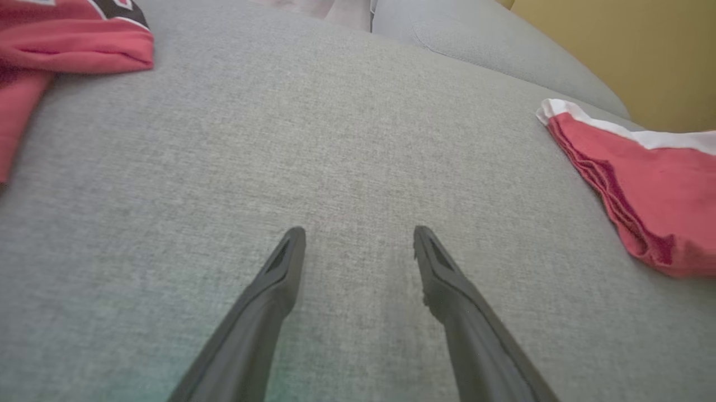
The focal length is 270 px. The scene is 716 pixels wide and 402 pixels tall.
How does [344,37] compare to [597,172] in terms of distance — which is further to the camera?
[344,37]

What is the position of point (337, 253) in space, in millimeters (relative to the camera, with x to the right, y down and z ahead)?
(-9, 16, 109)

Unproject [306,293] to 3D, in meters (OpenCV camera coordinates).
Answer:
(-0.019, 0.029, 0.098)

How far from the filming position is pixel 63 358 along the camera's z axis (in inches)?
2.87

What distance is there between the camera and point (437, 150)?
164 millimetres

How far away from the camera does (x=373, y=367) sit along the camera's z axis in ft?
0.297

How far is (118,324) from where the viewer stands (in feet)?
0.264

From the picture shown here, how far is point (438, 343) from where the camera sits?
99mm

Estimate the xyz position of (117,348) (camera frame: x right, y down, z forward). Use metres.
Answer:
(-0.071, 0.040, 0.077)

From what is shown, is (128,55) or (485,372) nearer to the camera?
(485,372)

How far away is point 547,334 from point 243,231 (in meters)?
0.131

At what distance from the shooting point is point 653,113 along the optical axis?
1.923 ft

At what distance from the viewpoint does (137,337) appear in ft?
0.262

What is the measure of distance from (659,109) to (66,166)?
3.096 feet

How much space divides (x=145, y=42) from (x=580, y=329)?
27.3 cm

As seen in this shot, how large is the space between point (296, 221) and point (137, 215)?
5.8 cm

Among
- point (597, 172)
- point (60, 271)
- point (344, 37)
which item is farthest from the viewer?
point (344, 37)

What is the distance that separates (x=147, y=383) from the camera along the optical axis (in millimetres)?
75

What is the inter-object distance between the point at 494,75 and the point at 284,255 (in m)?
0.318

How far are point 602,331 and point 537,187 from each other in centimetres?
8.4

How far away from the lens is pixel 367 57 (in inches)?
9.20

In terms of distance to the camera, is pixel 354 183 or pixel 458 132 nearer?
pixel 354 183

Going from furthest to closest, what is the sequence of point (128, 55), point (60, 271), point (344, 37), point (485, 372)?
point (344, 37) → point (128, 55) → point (60, 271) → point (485, 372)
